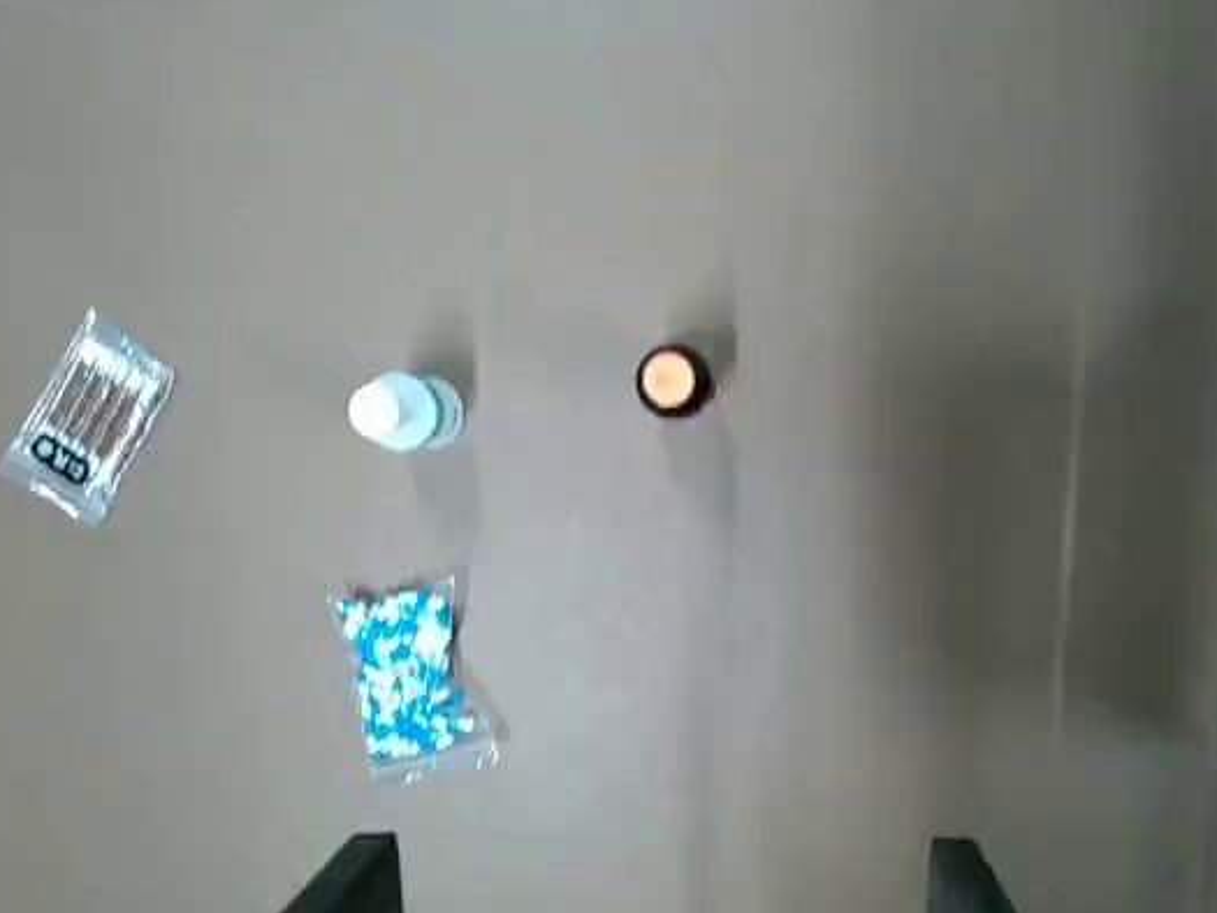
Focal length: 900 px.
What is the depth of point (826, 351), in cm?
59.6
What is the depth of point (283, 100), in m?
0.58
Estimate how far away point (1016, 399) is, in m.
0.60
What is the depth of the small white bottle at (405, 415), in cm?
53.3
